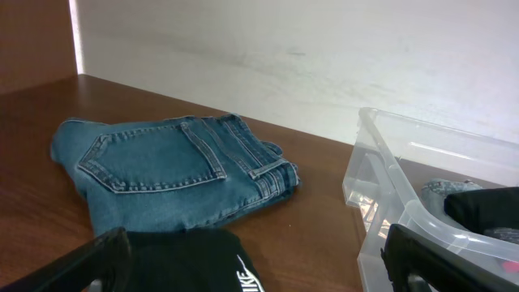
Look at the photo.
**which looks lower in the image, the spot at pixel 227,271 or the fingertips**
In the image, the spot at pixel 227,271 appears lower than the fingertips.

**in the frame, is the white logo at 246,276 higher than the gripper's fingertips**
No.

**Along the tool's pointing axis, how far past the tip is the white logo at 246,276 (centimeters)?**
8.7 centimeters forward.

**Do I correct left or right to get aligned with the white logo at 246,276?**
Left, that's it.

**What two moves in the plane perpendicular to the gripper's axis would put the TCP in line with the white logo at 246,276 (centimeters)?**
Move 1.2 centimeters to the left and 13.2 centimeters down.

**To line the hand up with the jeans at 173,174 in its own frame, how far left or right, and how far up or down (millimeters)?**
The sideways and vertical offset from the gripper's axis to the jeans at 173,174 is 102 millimeters to the left and 95 millimeters down.

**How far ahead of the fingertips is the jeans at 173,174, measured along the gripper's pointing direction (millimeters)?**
Approximately 194 millimeters.

